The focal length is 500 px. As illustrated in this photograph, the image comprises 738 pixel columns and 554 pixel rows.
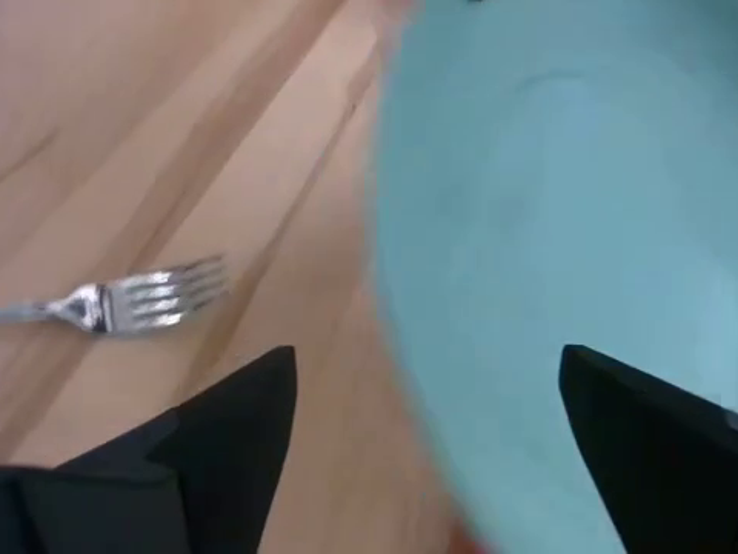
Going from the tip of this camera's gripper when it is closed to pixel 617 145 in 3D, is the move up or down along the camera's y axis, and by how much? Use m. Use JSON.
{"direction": "up", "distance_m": 0.071}

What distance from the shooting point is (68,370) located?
0.202 metres

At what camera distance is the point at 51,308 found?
0.683ft

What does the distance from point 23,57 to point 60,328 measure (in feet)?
0.493

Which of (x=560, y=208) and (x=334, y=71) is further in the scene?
(x=334, y=71)

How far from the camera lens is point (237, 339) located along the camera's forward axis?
0.238 metres

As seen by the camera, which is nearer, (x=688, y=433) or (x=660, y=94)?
(x=688, y=433)

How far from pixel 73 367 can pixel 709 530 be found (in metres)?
0.217

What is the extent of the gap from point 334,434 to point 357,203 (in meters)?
0.141

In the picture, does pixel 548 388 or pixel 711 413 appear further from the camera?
pixel 548 388

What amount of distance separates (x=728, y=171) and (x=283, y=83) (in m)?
0.255

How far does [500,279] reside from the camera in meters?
0.163

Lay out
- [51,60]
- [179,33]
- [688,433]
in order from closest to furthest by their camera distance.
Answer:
[688,433] < [51,60] < [179,33]

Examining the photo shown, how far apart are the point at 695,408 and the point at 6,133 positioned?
0.286 m

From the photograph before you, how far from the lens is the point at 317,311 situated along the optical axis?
0.865ft

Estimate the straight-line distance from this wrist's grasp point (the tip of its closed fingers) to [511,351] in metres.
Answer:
0.058

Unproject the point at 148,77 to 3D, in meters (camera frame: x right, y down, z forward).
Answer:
(-0.125, -0.113, 0.283)

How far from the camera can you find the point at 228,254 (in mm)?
256

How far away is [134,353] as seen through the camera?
0.707 feet

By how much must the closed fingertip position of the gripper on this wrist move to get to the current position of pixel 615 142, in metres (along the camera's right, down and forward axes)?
(0.085, -0.072, 0.085)

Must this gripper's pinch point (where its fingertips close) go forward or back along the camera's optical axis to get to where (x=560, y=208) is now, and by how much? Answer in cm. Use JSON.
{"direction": "forward", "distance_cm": 7.3}

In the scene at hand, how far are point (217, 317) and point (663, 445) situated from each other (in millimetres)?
203

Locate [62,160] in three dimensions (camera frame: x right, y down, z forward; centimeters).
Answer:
(-14.8, -5.6, 24.0)

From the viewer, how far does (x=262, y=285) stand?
0.841ft

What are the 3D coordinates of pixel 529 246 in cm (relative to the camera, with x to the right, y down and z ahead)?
(5.6, -1.1, 17.3)

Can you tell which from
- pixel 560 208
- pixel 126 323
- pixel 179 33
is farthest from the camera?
pixel 179 33

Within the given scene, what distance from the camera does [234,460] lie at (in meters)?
0.072
